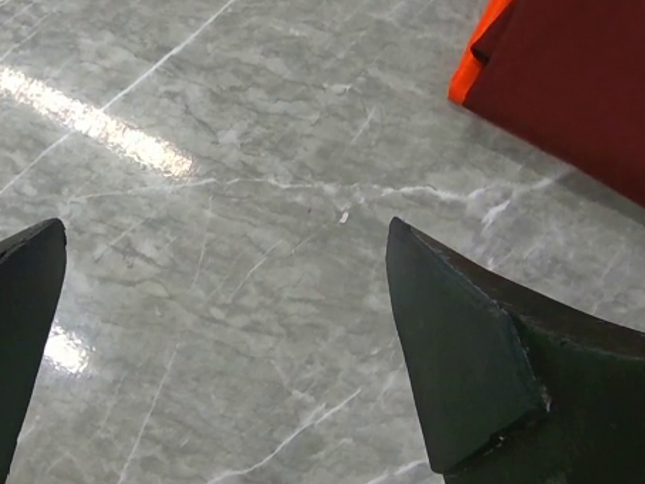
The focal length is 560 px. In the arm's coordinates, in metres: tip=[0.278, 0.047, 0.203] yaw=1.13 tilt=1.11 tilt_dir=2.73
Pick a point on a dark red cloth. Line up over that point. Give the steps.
Dark red cloth: pixel (583, 75)
Going straight down, the gripper lands at: (253, 268)
Error right in the image ≈ 0.185 m
Error up in the image ≈ 0.103 m
Image right, in the arm's axes = (cos(yaw), sin(yaw)) = (cos(1.13), sin(1.13)) = (0.427, 0.904)
Image up, in the arm's axes = (-sin(yaw), cos(yaw)) = (-0.904, 0.427)
Move = error right * image right + error up * image up = 0.185 * (0.427, 0.904) + 0.103 * (-0.904, 0.427) = (-0.014, 0.211) m
New position = tip + move = (0.278, 0.047) + (-0.014, 0.211) = (0.264, 0.258) m
Distance to move = sqrt((-0.014)^2 + 0.211^2) = 0.211 m
Lined up before moving (within 0.02 m)? 0.211 >= 0.02, so no
